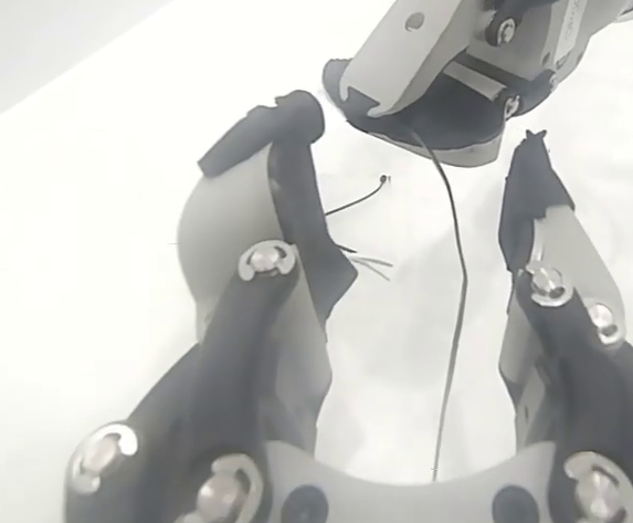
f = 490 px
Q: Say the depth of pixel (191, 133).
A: 38.0 centimetres
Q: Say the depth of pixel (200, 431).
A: 7.9 centimetres
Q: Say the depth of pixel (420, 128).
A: 13.3 centimetres
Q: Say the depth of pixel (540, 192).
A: 9.9 centimetres
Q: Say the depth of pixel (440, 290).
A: 30.1 centimetres
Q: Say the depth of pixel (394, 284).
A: 30.6 centimetres
